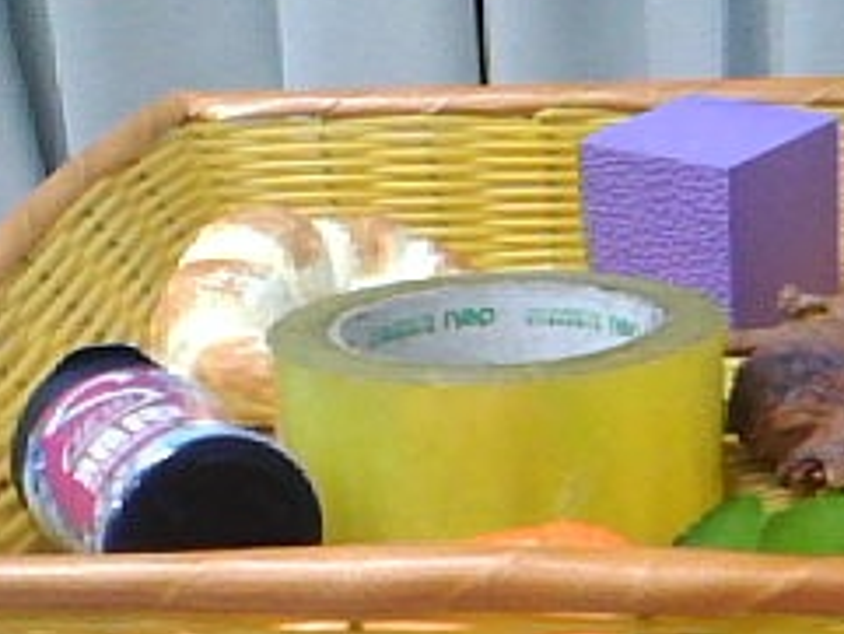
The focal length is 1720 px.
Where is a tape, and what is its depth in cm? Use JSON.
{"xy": [460, 404], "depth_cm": 37.0}
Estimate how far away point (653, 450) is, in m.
0.388
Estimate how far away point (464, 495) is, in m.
0.377
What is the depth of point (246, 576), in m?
0.260
